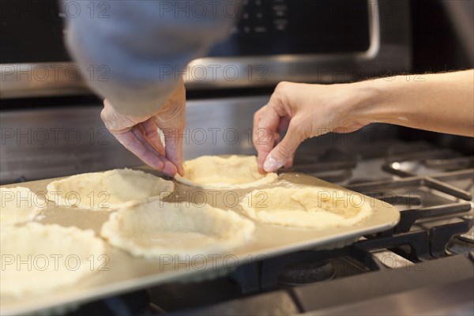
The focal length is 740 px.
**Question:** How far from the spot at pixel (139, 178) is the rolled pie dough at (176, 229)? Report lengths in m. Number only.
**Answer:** 0.089

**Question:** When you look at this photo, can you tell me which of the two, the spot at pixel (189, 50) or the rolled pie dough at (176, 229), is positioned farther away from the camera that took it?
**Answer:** rolled pie dough at (176, 229)

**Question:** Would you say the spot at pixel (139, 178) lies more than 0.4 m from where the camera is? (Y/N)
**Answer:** Y

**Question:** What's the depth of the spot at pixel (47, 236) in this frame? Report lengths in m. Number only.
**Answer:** 0.543

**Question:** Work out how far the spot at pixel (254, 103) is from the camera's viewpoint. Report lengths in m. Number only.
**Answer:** 0.817

